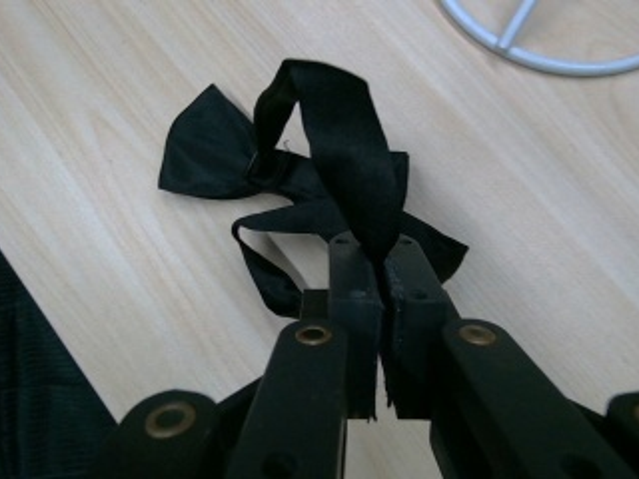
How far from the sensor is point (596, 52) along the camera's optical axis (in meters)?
0.185

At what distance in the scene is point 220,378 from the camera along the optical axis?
170mm

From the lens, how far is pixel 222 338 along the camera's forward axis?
0.173 metres

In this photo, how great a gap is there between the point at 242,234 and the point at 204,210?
0.064 feet

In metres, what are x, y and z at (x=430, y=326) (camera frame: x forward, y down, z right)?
(0.077, 0.016, 0.020)

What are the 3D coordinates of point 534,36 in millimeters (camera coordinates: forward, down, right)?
(188, -89, 95)

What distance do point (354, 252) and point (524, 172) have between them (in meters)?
0.113

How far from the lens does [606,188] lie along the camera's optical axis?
6.90 inches

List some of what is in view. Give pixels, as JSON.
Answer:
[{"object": "bow tie", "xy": [308, 170]}]

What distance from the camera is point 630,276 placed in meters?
0.169

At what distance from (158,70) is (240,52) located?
0.037 metres

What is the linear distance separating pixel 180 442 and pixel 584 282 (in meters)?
0.169

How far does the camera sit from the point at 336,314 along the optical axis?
0.260ft

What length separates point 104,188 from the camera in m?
0.186

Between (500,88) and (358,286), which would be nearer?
(358,286)

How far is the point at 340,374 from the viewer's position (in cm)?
6.3

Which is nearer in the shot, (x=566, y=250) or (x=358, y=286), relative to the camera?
(x=358, y=286)
